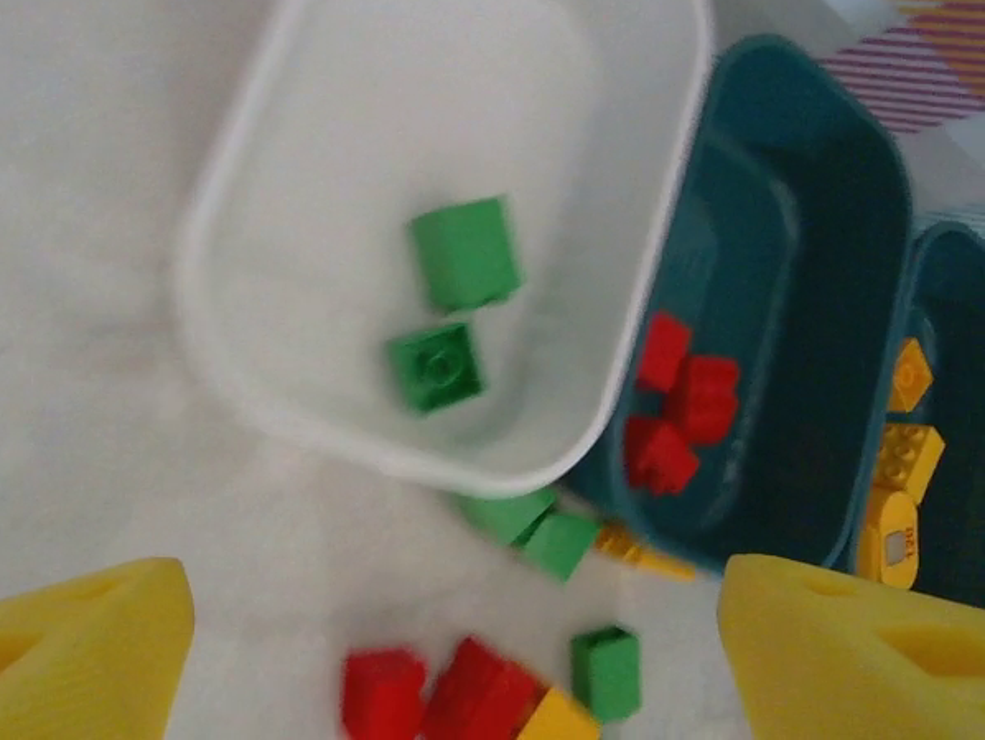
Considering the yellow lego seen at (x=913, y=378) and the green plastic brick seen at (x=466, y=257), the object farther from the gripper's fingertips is the yellow lego.
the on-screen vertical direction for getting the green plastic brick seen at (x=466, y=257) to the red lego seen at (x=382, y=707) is down
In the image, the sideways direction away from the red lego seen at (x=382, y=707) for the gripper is right.
